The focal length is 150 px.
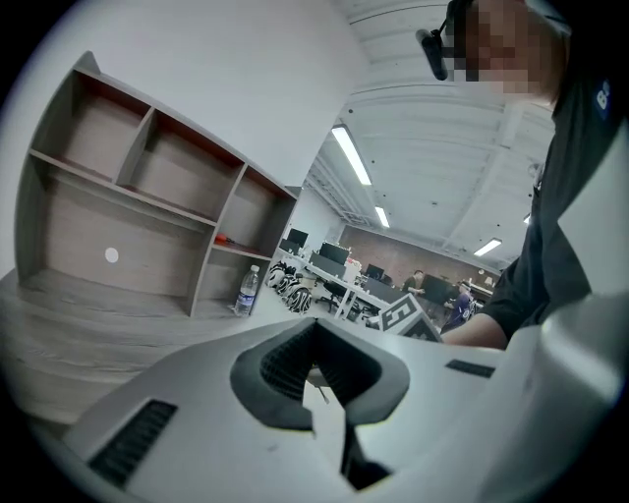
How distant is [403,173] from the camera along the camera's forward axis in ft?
7.526

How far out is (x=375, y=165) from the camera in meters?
2.452

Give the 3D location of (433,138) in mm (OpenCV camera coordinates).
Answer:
(1526, -1449, 1314)

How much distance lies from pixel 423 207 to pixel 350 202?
78.22 inches

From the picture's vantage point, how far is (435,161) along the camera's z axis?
1.650 metres

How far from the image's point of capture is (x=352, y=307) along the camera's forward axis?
3217mm

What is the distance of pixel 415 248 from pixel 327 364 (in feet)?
17.265

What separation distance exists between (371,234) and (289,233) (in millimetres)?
2947

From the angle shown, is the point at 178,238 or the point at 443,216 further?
the point at 443,216

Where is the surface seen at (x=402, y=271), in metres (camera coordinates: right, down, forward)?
(2.783, 0.659, 4.286)

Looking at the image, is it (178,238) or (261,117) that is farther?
(261,117)

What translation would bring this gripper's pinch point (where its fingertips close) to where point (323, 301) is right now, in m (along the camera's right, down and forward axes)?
(0.207, 1.116, 3.231)

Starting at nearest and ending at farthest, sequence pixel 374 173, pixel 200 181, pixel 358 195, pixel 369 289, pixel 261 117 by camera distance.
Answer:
1. pixel 200 181
2. pixel 261 117
3. pixel 369 289
4. pixel 374 173
5. pixel 358 195

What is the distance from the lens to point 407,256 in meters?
4.301

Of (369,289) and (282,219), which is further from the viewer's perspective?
(369,289)

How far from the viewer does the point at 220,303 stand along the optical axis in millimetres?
587

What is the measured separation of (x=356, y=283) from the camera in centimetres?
260.1

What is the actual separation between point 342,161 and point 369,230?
2952 mm

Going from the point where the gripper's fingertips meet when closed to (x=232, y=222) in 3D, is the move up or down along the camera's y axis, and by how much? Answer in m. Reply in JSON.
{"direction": "up", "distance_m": 0.168}

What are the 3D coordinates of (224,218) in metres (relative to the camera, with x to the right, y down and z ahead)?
(-0.349, -0.126, 0.519)

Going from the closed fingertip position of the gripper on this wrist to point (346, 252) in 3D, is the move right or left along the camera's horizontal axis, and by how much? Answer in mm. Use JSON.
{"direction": "right", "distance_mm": 596}

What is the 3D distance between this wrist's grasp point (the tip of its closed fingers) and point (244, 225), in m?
0.595

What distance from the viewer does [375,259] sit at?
4.765 meters

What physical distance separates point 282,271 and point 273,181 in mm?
2665

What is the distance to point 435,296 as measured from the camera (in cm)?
339.3

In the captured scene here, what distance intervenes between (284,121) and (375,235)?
494.9cm

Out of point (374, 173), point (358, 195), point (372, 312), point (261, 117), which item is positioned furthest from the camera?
point (358, 195)
